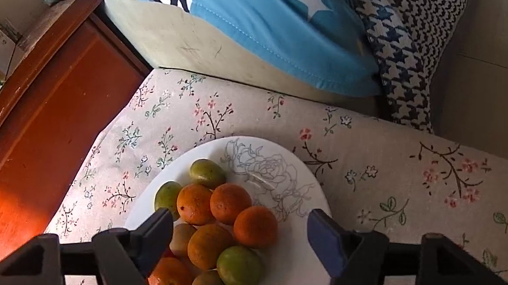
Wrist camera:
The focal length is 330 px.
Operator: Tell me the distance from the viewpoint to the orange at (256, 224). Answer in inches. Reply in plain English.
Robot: The z-distance from the camera to the orange at (256, 224) is 8.3in.
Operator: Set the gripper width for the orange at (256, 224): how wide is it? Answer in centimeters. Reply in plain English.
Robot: The breadth of the orange at (256, 224) is about 3.0cm.
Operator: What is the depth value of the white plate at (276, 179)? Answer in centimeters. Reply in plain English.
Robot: Relative to the camera, the white plate at (276, 179) sits at a depth of 24.1cm.
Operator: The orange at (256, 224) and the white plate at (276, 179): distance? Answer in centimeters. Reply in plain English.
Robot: The distance of the orange at (256, 224) from the white plate at (276, 179) is about 4.3cm.
